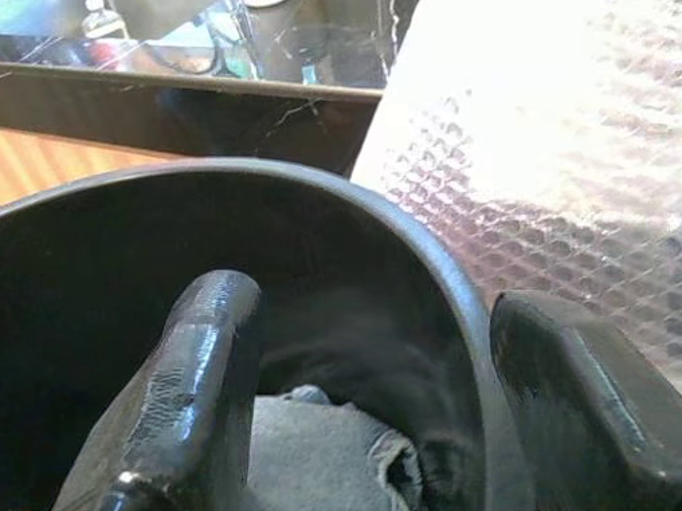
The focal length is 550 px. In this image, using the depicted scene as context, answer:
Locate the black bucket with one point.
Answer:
(57, 278)

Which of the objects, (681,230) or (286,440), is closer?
(681,230)

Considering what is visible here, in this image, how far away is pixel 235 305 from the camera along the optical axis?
0.270ft

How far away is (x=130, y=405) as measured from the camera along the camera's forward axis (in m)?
0.064

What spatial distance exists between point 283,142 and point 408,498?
0.359 meters

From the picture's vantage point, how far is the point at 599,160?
0.180 metres

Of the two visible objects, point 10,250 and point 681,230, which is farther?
point 10,250

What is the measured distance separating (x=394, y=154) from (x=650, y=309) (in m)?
0.114

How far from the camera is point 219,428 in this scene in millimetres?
64

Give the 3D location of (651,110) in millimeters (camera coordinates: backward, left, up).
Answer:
(-167, -94, 44)

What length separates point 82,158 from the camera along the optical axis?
799 millimetres

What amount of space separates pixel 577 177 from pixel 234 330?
0.148 metres

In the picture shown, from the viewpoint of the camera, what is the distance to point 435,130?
0.221 m

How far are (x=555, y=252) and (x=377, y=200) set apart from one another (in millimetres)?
64

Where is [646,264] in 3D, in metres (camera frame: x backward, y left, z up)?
(-0.174, -0.096, -0.003)

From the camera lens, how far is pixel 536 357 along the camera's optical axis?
0.085 metres

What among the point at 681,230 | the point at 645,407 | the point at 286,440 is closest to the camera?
the point at 645,407

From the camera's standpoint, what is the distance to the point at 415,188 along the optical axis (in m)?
0.233
